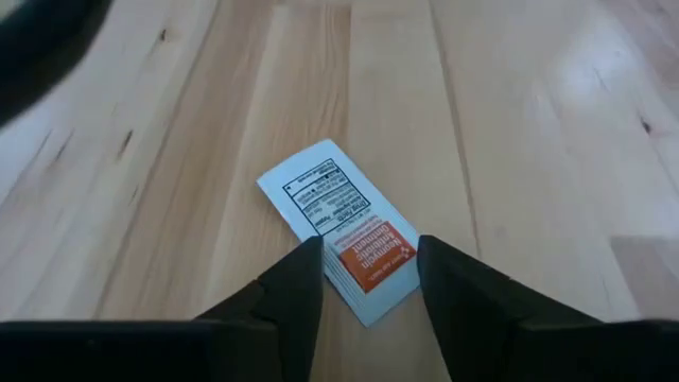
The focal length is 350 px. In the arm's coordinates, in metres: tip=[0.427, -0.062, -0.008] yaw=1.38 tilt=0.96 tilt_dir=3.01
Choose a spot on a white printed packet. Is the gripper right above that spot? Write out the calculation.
White printed packet: pixel (331, 205)
Spot straight below the gripper: (373, 254)
Gap right in the image ~ -0.013 m
Gap up in the image ~ 0.017 m
Image right, in the arm's axes = (cos(yaw), sin(yaw)) = (cos(1.38), sin(1.38)) = (0.190, 0.982)
Image up, in the arm's axes = (-sin(yaw), cos(yaw)) = (-0.982, 0.190)
Move = gap right * image right + gap up * image up = -0.013 * (0.190, 0.982) + 0.017 * (-0.982, 0.190) = (-0.019, -0.010) m
New position = tip + move = (0.427, -0.062) + (-0.019, -0.010) = (0.408, -0.072) m
Length of the move = sqrt((-0.019)**2 + (-0.010)**2) = 0.021 m
Lined up (within 0.02 m)? 0.021 >= 0.02, so no
